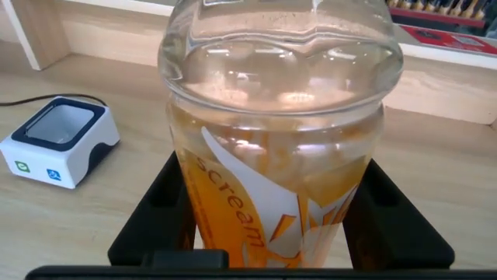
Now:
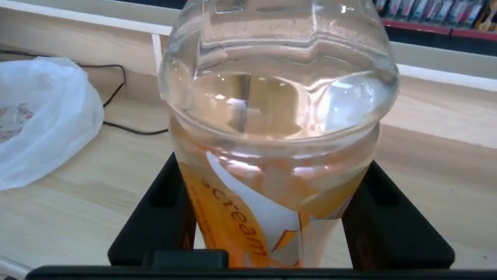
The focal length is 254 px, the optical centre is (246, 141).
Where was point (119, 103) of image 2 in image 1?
out of view
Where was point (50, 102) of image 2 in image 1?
out of view
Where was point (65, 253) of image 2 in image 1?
out of view
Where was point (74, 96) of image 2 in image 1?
out of view
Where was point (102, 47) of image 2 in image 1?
out of view
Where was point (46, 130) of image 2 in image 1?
out of view
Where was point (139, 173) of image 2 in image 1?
out of view
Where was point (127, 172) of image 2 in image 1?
out of view
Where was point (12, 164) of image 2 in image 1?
out of view
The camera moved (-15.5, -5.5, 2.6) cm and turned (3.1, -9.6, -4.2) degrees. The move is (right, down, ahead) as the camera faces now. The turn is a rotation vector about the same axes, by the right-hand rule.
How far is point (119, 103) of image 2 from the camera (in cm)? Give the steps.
In image 1: out of view, so can't triangulate
Depth by eye ≈ 57.4 cm
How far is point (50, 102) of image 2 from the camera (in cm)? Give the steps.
In image 1: out of view, so can't triangulate
Depth by eye ≈ 44.8 cm
